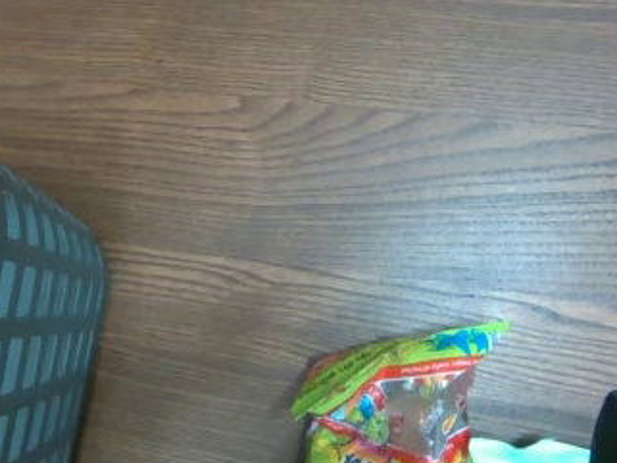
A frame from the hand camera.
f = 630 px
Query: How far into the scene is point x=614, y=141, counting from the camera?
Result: about 45.1 centimeters
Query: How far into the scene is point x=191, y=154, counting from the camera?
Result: about 47.1 centimeters
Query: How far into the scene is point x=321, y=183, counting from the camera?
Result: about 46.1 centimeters
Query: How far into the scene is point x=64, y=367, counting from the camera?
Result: about 37.0 centimeters
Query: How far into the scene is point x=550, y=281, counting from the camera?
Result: about 44.1 centimeters
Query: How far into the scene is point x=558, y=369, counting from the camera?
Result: about 43.3 centimeters
